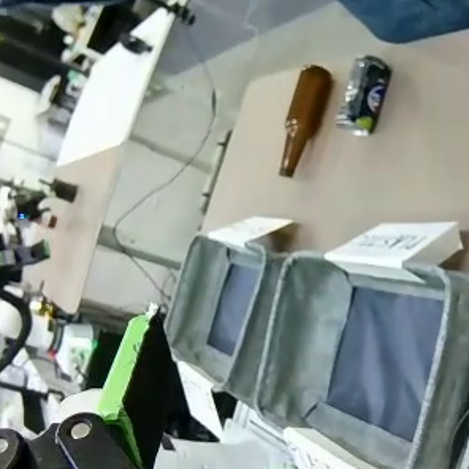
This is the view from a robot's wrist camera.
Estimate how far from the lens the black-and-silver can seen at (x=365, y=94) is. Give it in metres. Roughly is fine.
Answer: about 0.83 m
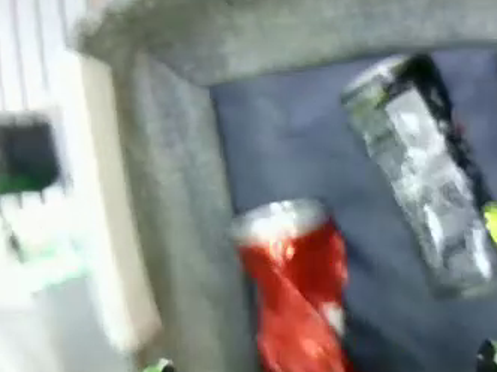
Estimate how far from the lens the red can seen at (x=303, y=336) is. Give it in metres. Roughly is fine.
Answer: about 0.27 m
